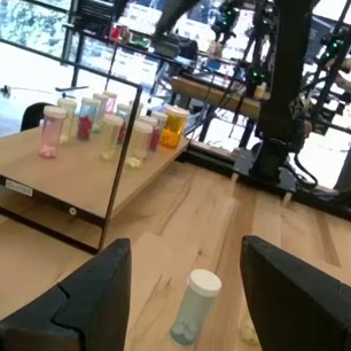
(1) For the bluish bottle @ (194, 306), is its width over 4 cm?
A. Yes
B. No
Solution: B.
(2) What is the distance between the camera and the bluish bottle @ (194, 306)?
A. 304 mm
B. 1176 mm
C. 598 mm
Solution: A.
